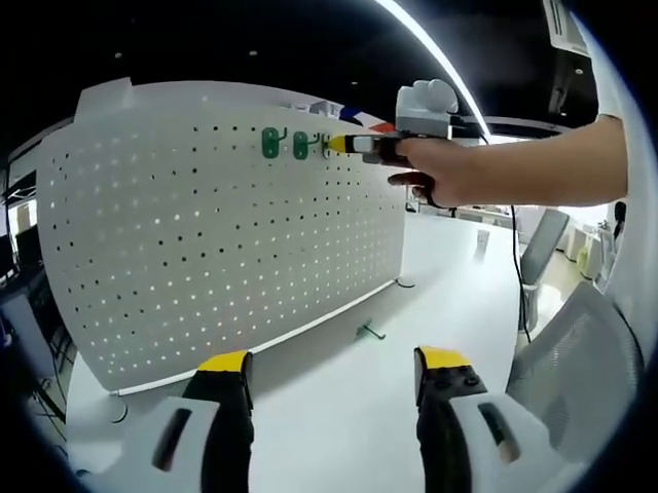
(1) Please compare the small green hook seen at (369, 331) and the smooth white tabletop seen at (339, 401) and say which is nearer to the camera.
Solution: the smooth white tabletop
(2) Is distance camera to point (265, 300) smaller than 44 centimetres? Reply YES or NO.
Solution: YES
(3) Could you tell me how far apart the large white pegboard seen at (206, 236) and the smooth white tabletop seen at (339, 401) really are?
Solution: 26.8 centimetres
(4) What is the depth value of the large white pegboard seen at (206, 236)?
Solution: 23.5 centimetres
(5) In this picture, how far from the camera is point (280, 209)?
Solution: 29.9 centimetres
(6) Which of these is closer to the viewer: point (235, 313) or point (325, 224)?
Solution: point (235, 313)
